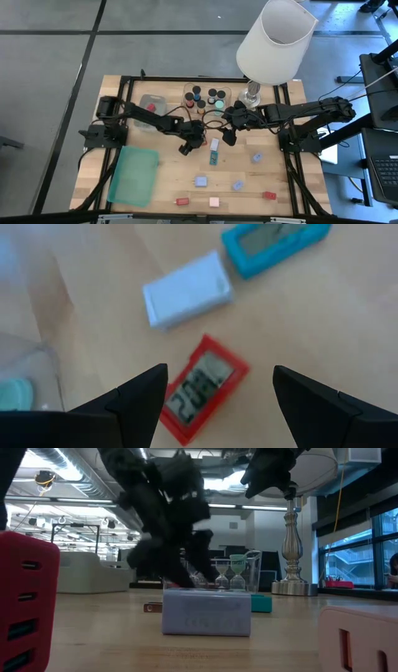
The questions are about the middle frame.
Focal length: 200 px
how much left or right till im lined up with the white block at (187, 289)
From here, 2.0 centimeters left.
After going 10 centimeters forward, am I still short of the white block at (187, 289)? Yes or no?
no
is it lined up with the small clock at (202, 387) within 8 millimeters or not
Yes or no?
no
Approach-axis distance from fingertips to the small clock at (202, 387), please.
It's 1.2 centimeters.
